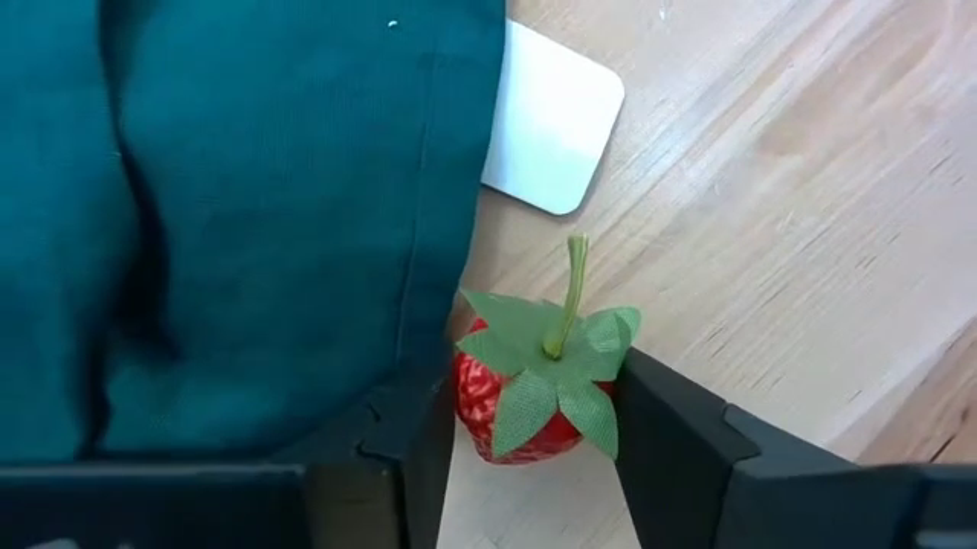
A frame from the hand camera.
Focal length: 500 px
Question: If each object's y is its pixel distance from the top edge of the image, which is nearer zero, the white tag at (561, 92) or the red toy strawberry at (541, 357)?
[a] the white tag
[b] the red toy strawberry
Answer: a

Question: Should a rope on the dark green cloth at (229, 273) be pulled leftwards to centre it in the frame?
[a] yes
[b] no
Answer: b

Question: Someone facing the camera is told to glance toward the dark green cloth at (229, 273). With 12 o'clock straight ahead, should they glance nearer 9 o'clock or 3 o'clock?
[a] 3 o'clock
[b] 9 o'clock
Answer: a

